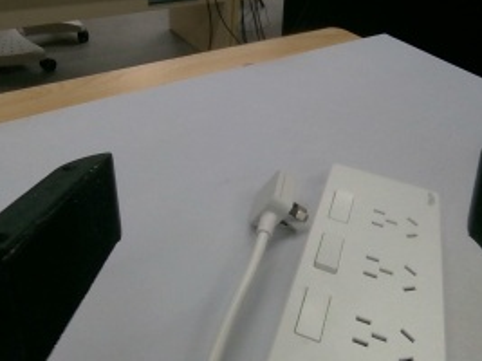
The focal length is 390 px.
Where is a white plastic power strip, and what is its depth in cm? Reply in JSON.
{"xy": [363, 313], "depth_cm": 21.3}
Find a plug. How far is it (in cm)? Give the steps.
Position in the image: (277, 212)
Edges: (249, 217), (294, 198)
Apparent size = √((294 - 249)² + (217 - 198)²) = 49 px
Actual size ≈ 3.6 cm
Distance = focal length × actual size / apparent size = 390 × 3.6 / 49 = 28.7 cm
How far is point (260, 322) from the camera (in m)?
0.231
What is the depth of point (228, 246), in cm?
27.3
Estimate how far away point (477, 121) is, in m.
0.444
